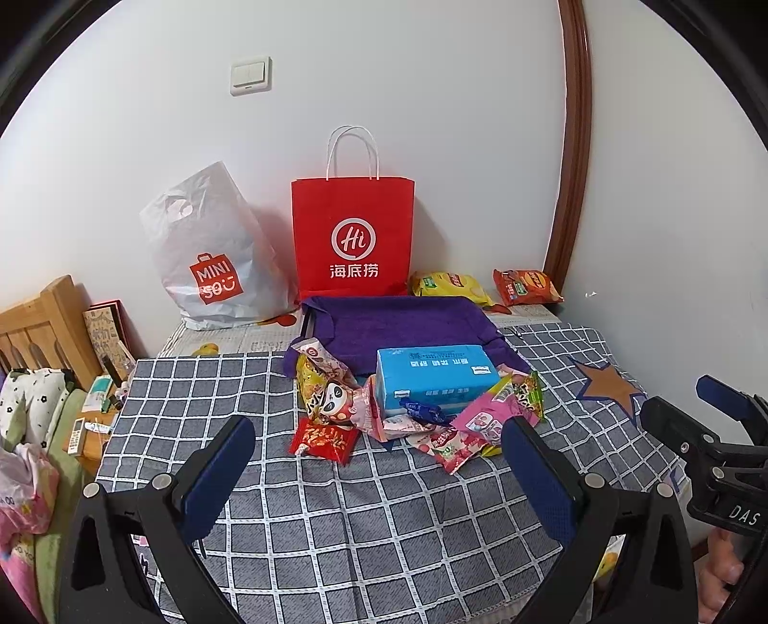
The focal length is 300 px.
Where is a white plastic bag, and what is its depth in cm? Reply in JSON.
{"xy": [211, 252], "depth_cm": 45.0}
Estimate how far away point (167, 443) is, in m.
0.29
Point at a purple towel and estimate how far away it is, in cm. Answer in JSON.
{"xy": [353, 328], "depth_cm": 55.0}
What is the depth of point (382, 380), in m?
0.36
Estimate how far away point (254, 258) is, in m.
0.49
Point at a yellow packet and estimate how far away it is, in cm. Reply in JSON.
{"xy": [436, 284], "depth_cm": 64.2}
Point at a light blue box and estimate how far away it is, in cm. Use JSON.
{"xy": [451, 376], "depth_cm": 36.0}
